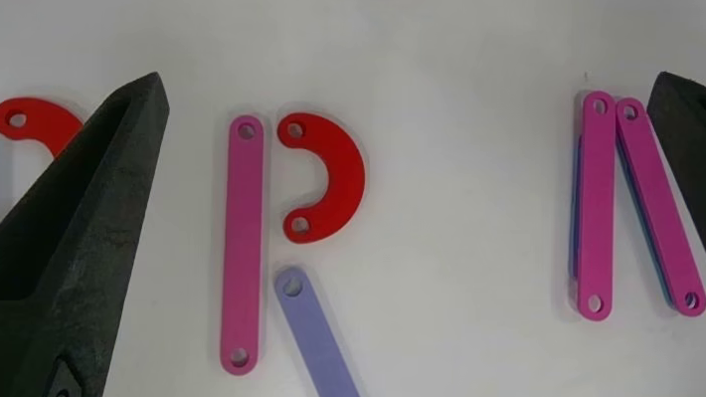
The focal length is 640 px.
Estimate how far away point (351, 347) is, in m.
0.329
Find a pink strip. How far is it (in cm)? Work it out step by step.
Pixel: (681, 278)
Edges: (623, 100), (693, 316)
Size in the image = √((693 − 623)² + (316 − 100)²) = 227 px
Real size ≈ 13.0 cm
Depth = focal length × real size / size in the image = 640 × 13.0 / 227 = 36.7 cm
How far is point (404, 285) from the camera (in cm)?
34.1
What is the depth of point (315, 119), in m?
0.346
